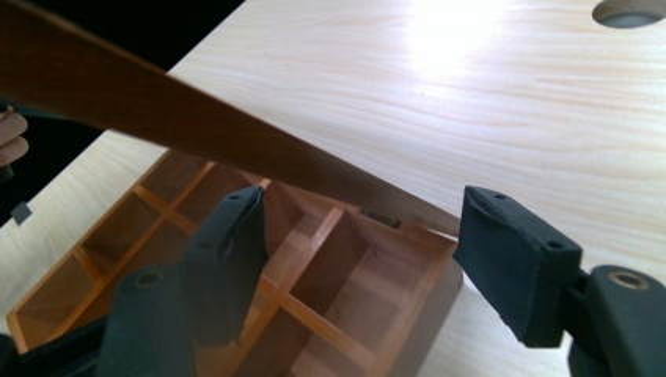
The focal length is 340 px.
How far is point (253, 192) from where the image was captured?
97mm

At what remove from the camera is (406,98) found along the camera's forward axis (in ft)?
1.005

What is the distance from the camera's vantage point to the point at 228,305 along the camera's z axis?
0.239ft

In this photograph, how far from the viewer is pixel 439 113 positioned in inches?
11.08

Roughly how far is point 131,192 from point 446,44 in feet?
1.028

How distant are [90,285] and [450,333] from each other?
0.838 ft

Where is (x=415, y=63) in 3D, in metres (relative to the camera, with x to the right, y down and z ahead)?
(0.081, -0.122, 0.329)

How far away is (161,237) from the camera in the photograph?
245 mm

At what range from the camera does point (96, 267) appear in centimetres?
25.0

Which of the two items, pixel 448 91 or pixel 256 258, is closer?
pixel 256 258

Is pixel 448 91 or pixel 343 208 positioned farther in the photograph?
pixel 448 91

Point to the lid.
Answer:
(157,118)

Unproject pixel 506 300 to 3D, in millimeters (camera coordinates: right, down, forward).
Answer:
(41, 26, 80)

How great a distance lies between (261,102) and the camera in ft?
1.278

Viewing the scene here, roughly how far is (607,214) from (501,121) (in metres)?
0.094

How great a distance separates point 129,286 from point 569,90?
0.295 metres

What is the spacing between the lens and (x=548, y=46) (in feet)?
0.917

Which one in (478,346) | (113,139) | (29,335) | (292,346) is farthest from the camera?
(113,139)
